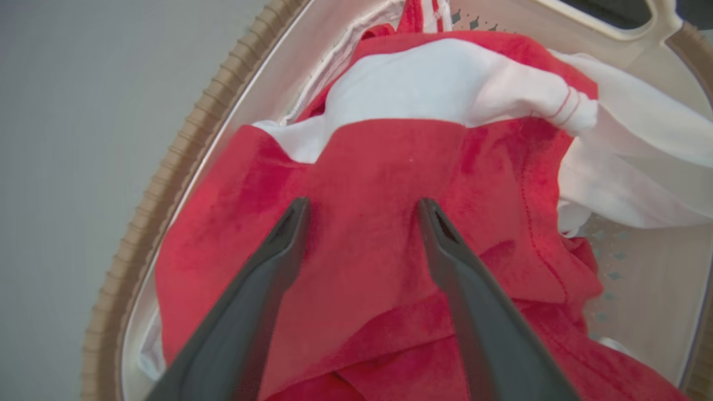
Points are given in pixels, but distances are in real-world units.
What's the distance between the spot at (96, 172) and the spot at (102, 119)? A rough figure will do.
=> 46 mm
Need depth of the spot at (147, 166) from the camera. A rough figure will do.
=> 212 mm
In this picture, how far from the camera is the spot at (82, 32)? A rough figure will do.
=> 223 mm
Based on this photo, what's the distance between the spot at (147, 166) and the spot at (82, 32)? A rough figure will do.
=> 147 mm
